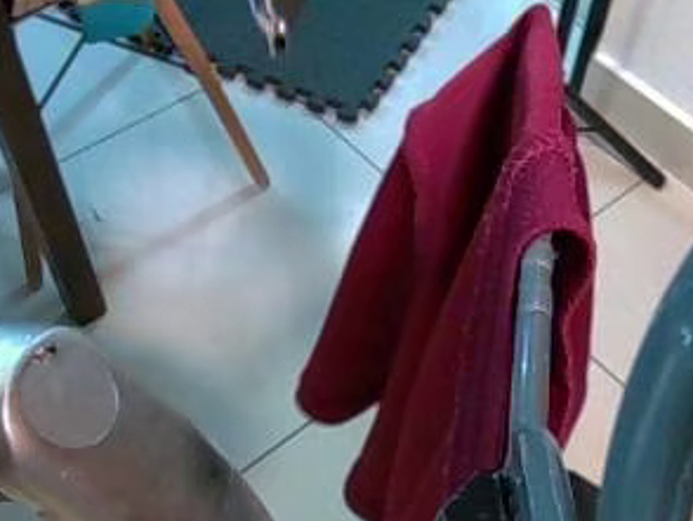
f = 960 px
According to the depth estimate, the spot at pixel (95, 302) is forty-six inches from the camera.
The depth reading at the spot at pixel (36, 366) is eighteen inches.
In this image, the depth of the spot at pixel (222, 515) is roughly twenty-one inches.
